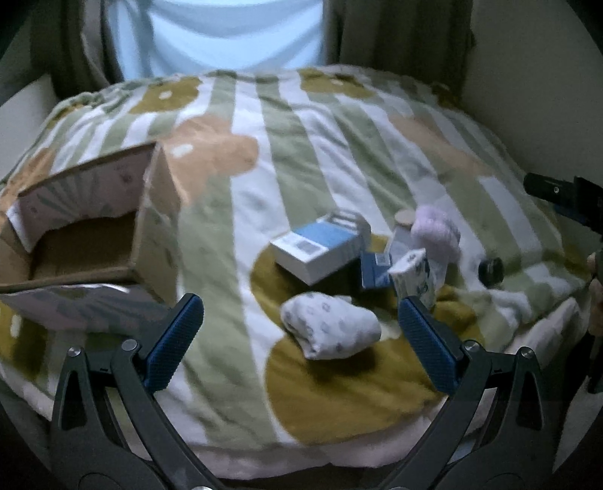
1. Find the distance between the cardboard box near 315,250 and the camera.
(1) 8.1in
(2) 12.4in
1
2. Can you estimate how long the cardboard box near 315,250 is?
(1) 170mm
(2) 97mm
2
